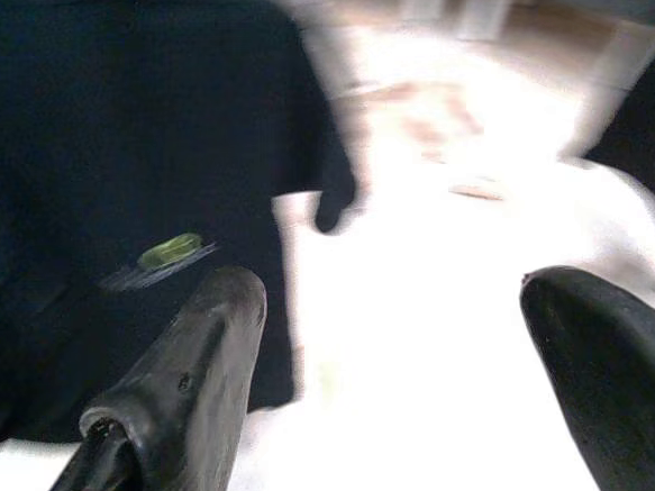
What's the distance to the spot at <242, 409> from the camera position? Approximately 0.083 m.
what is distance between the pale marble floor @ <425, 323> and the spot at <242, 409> Approximately 0.782 m.
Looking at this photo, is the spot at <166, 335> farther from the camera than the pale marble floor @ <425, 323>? Nope.
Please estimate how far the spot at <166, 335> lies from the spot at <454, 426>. Approximately 0.762 m.
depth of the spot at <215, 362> Approximately 0.067 m.
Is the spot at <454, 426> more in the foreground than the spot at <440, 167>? Yep.
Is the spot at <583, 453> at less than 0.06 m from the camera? Nope.
